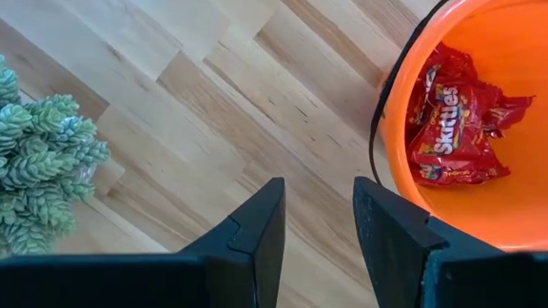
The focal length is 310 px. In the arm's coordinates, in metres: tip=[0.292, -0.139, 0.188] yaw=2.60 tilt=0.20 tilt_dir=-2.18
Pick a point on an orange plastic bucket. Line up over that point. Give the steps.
Orange plastic bucket: at (519, 22)
Going straight down, the gripper lands at: (303, 122)
Error right in the picture ≈ 0.145 m
Error up in the picture ≈ 0.080 m
Picture right, in the arm's axes = (cos(yaw), sin(yaw)) = (cos(2.60), sin(2.60)) = (-0.857, 0.516)
Picture up, in the arm's axes = (-sin(yaw), cos(yaw)) = (-0.516, -0.857)
Move = error right · picture right + error up · picture up = 0.145 · (-0.857, 0.516) + 0.080 · (-0.516, -0.857) = (-0.166, 0.006) m
Goal = tip + move = (0.292, -0.139) + (-0.166, 0.006) = (0.126, -0.133) m
Distance to move = √((-0.166)² + 0.006²) = 0.166 m
Lined up before the move (within 0.02 m)? 0.166 ≥ 0.02, so no
